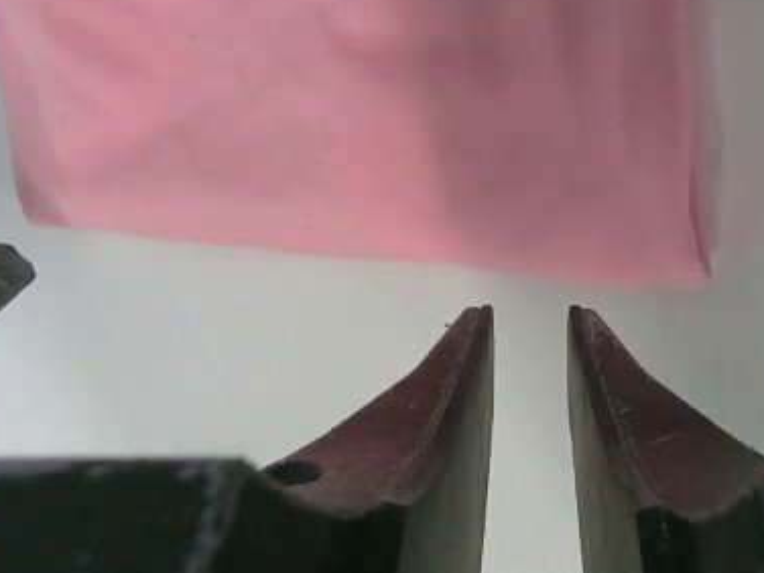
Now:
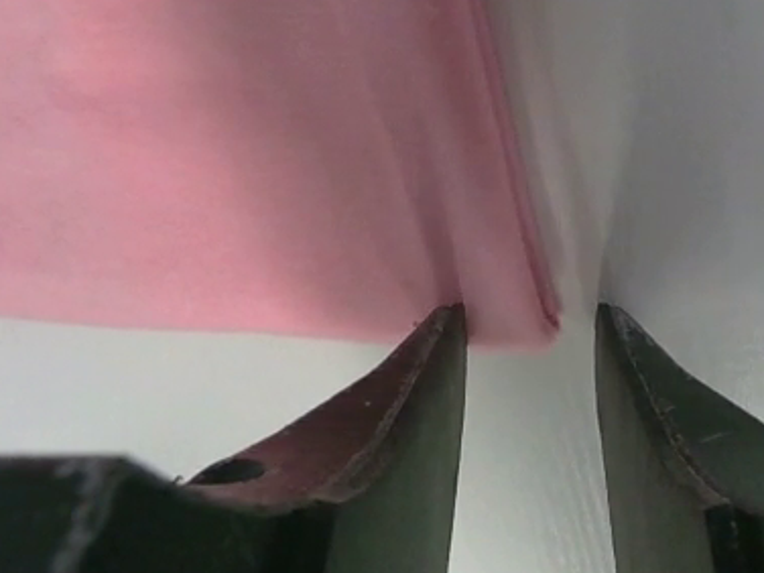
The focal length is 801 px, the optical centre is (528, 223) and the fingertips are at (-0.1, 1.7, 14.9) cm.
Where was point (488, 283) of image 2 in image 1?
[652, 229]
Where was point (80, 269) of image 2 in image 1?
[310, 199]
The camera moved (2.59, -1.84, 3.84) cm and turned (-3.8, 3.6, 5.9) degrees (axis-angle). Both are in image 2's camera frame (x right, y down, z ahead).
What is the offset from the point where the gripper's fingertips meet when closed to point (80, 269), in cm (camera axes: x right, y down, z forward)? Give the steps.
Match in image 1: (310, 199)
Lens distortion: small
Without the rotation = (310, 199) rotated by (3.8, -3.6, -5.9) degrees = (250, 170)
Disparity in x = 250 - 80 = 170 px
Pixels from centre = 250 - 528 = -278 px
Depth = (focal length * move right - pixels from centre * move ahead) / disparity = (801 * 2.59 - (-278) * 3.84) / 170 = (2074.59 - (-1067.52)) / 170 = 3142.11 / 170 = 18.5 cm
Right of the camera = (x - centre x) * depth / focal length = (80 - 528) * 18.5 / 801 = -10.3 cm
Down from the camera = (y - centre y) * depth / focal length = (269 - 223) * 18.5 / 801 = 1.1 cm
Offset = (right, down, depth) - fingertips = (-10.3, 1.1, 18.5) - (-0.1, 1.7, 14.9) = (-10.2, -0.6, 3.6) cm
Between the fingers? no
